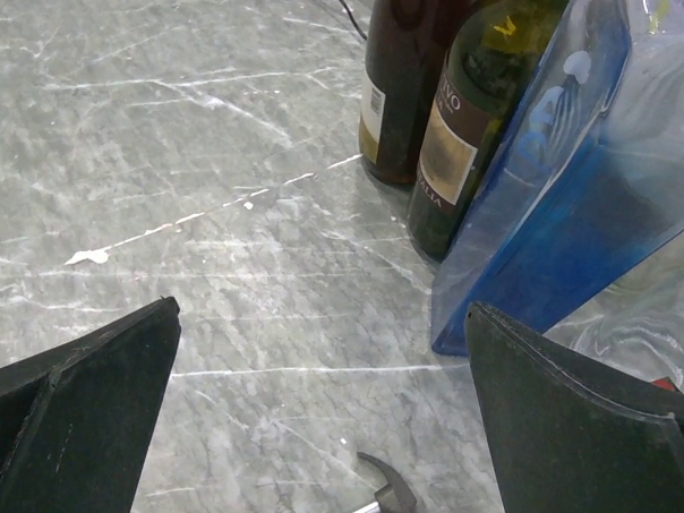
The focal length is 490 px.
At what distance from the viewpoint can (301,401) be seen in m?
0.347

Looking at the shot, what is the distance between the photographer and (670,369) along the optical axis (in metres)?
0.362

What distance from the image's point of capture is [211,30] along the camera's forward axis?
50.4cm

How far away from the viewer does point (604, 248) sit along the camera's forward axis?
0.192 metres

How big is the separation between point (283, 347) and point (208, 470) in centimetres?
9.6

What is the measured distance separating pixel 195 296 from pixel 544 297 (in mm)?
254

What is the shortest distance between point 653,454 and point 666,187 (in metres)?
0.124

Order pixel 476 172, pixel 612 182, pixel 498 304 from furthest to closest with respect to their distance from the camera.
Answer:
pixel 476 172 > pixel 498 304 > pixel 612 182

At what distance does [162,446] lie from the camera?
333mm

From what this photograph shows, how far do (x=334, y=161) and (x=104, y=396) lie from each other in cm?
35.4

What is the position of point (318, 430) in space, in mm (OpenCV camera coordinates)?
(-16, 120, 340)

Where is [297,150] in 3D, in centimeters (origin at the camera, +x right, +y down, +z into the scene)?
(-4.0, -9.6, 44.1)

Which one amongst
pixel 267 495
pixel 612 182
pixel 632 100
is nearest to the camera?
pixel 632 100

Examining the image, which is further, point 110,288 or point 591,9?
point 110,288

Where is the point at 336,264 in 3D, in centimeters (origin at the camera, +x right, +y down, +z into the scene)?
(-0.4, 0.6, 39.3)

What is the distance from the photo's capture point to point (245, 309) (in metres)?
0.375

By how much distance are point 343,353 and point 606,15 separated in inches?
10.81

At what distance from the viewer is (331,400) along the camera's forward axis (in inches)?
13.72

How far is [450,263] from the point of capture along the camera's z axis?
1.080 ft

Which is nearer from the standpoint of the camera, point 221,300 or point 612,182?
point 612,182

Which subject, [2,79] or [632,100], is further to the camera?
[2,79]

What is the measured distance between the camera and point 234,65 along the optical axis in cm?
48.3
